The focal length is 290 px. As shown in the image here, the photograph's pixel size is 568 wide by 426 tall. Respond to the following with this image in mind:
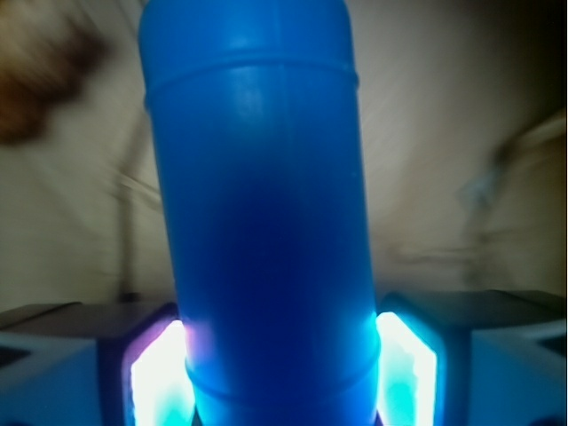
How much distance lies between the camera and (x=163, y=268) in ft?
0.342

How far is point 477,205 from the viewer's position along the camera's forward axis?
0.099 meters

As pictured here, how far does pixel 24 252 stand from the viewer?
0.101 metres

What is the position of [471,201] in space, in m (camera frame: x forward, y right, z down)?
(0.099, 0.071, -0.005)

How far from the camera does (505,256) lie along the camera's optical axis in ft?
0.335

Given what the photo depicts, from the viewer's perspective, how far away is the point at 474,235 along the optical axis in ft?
0.330

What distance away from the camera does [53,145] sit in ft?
0.320

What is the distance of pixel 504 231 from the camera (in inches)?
3.97

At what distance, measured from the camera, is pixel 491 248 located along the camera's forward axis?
101 mm

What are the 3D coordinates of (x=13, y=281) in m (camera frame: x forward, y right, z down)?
(0.102, -0.096, 0.024)

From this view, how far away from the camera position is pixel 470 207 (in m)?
0.099
